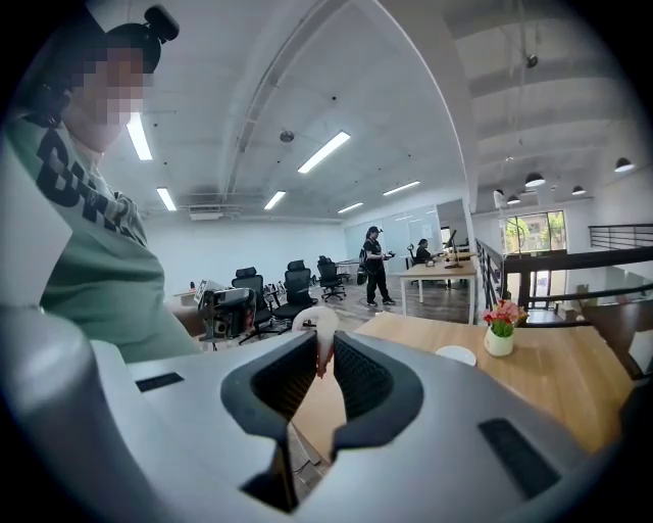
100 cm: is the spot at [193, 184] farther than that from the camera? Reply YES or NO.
YES

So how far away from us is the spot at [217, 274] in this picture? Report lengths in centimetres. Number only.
422.3

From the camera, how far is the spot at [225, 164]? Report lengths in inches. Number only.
101.0

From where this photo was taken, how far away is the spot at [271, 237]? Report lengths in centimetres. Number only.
540.2

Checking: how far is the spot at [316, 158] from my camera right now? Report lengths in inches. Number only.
91.8

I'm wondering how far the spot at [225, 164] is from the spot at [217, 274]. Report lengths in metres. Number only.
3.236

